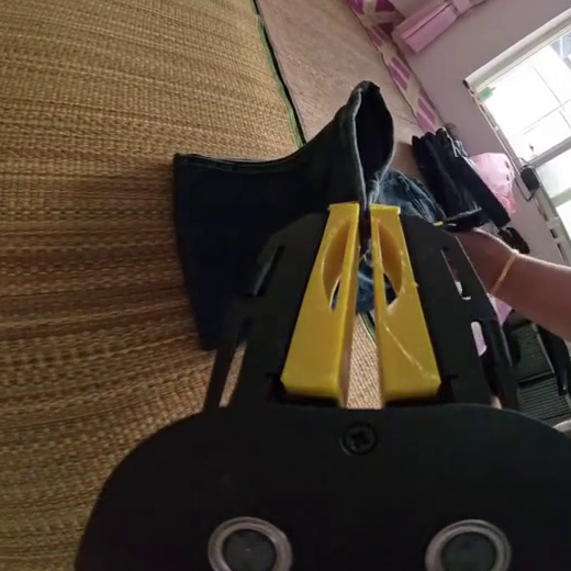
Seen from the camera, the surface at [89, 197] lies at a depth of 35.2 cm.
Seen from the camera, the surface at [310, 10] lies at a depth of 104.8 cm.
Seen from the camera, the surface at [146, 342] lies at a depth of 35.6 cm.
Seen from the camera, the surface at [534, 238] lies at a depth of 173.2 cm.
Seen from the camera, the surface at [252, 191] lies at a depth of 45.3 cm.
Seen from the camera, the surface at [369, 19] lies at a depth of 179.2 cm.
